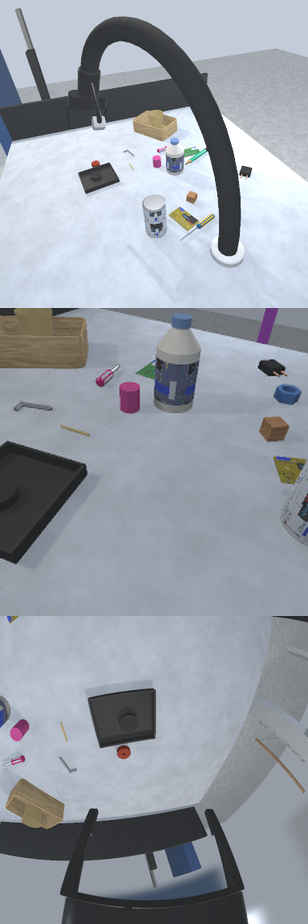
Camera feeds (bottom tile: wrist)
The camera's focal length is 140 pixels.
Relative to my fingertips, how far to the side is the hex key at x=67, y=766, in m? Estimate: 0.21 m to the left.
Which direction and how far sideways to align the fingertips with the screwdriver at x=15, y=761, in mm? Something like 342 mm to the left.
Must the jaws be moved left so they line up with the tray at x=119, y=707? yes
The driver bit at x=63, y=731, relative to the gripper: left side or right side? Left for the driver bit at x=63, y=731.
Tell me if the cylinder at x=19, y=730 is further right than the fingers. no
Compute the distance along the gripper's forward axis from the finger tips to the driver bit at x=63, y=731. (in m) Around 0.19 m forward.
